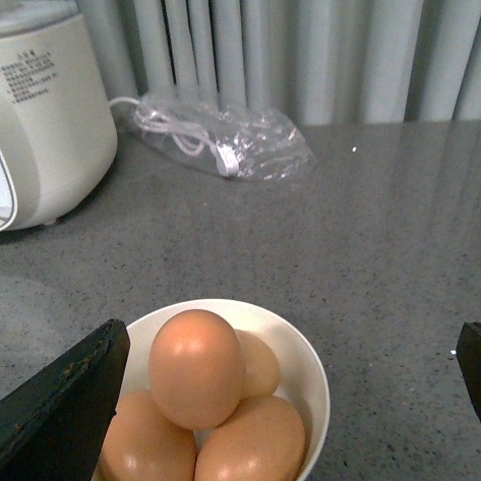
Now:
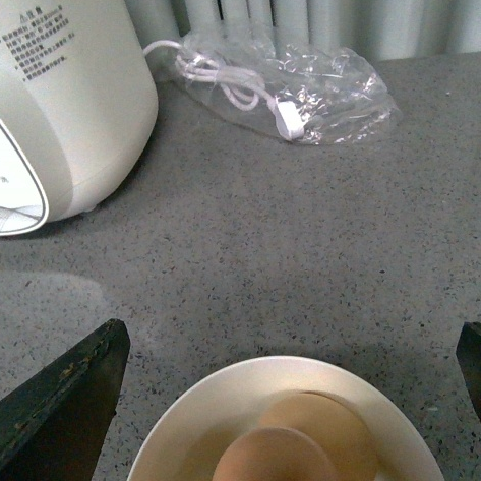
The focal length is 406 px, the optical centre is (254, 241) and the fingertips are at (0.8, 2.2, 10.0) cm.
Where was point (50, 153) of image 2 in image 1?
[25, 163]
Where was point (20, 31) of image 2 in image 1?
[16, 65]
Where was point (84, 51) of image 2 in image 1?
[63, 88]
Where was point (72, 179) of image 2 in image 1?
[41, 188]
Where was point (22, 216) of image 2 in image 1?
out of view
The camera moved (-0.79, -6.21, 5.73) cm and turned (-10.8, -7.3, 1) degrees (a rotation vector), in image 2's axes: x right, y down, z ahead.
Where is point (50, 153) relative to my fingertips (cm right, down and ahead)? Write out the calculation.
In image 1: (25, 163)
Lens distortion: small
With the camera's turn undone = (25, 163) rotated by (10.8, 7.3, -1) degrees = (77, 91)
Shift in y = 91 − 153 = -62 px
Pixels from centre = 91 − 241 = -150 px
Depth = (focal length × move down − pixels from centre × move ahead) / shift = (406 × (-6.21) − (-150) × 5.73) / (-62) = (-2521.26 − (-859.5)) / (-62) = -1661.76 / (-62) = 26.8 cm
Right of the camera ≈ -13.6 cm
Down from the camera ≈ -5.9 cm
From the fingertips = (right, down, depth) − fingertips = (-13.6, -5.9, 26.8) − (0.8, 2.2, 10.0) = (-14.4, -8.1, 16.8) cm
Between the fingers? no
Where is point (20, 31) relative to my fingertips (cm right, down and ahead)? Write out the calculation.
In image 1: (16, 65)
Lens distortion: small
With the camera's turn undone = (16, 65) rotated by (10.8, 7.3, -1) degrees = (57, -15)
Shift in y = -15 − 31 = -46 px
Pixels from centre = -15 − 241 = -256 px
Depth = (focal length × move down − pixels from centre × move ahead) / shift = (406 × (-6.21) − (-256) × 5.73) / (-46) = (-2521.26 − (-1466.88)) / (-46) = -1054.38 / (-46) = 22.9 cm
Right of the camera ≈ -13.4 cm
Down from the camera ≈ -12.1 cm
From the fingertips = (right, down, depth) − fingertips = (-13.4, -12.1, 22.9) − (0.8, 2.2, 10.0) = (-14.2, -14.3, 12.9) cm
Between the fingers? no
